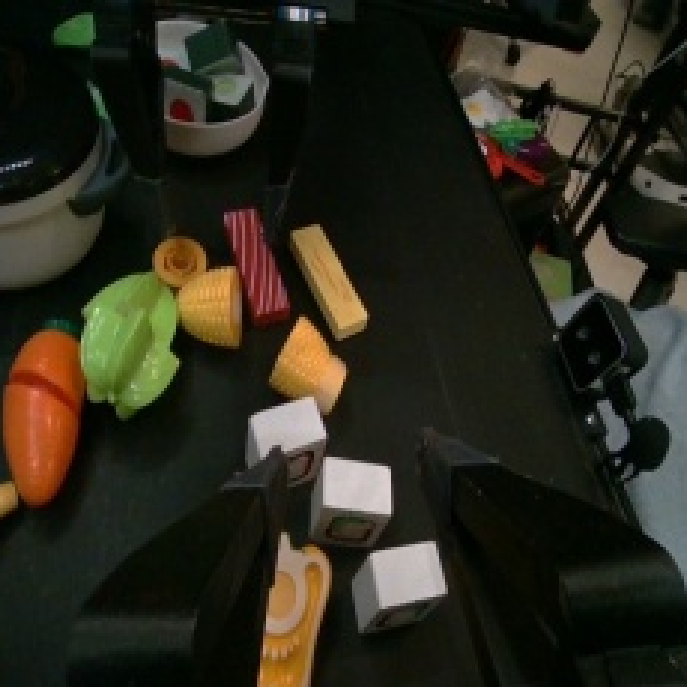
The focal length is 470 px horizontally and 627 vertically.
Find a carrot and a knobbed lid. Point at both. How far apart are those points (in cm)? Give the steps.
Carrot: at (46, 392), depth ≈ 23.0 cm
Knobbed lid: at (28, 120), depth ≈ 25.3 cm
Gap in the image plane ≈ 11.4 cm
Depth gap = 25.3 − 23.0 = 2.3 cm
Straight-line distance = √(gap in the image plane² + depth gap²) = √(11.4² + 2.3²) = 11.6 cm
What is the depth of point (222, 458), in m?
0.27
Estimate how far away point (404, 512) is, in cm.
28.4
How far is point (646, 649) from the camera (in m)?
0.07
